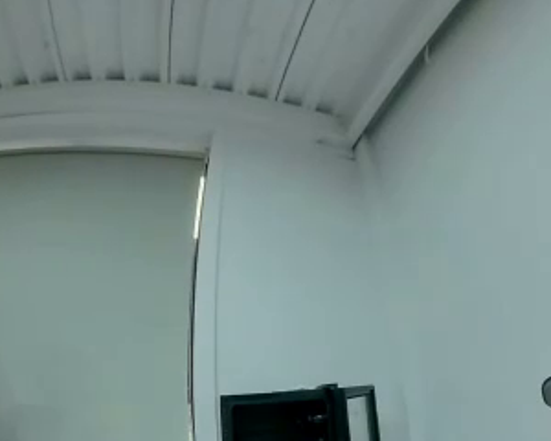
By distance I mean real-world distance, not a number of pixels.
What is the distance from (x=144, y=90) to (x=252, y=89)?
2.684ft

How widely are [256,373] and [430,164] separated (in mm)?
1545

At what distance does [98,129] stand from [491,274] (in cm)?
260.2

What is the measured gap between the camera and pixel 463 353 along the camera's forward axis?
97.8 centimetres

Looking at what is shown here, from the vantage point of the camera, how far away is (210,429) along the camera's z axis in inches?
40.06

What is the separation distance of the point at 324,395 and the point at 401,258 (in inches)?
40.69

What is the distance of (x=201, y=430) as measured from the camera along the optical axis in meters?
1.007

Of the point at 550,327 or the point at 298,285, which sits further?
the point at 298,285

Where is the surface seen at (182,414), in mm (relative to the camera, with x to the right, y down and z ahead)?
(-512, 923, 1155)

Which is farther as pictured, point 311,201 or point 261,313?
point 311,201

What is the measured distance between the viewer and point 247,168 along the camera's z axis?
199.1cm

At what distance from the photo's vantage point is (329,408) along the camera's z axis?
789 millimetres

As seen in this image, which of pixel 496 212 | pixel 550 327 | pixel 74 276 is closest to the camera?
pixel 550 327

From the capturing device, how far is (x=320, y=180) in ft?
6.856

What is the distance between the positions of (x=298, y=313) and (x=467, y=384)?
95.2 cm

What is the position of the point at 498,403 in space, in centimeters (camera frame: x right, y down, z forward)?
(91.1, 69.7, 72.6)

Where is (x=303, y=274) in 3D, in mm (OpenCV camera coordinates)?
(163, 312, 1608)

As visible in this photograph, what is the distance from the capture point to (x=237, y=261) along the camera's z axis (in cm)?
157.3

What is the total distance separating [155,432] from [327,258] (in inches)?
54.70

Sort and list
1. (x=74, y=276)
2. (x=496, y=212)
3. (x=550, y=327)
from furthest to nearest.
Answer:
(x=74, y=276)
(x=496, y=212)
(x=550, y=327)

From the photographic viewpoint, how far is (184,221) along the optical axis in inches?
70.73

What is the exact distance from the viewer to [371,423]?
919 millimetres

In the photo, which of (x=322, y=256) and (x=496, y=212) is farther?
(x=322, y=256)
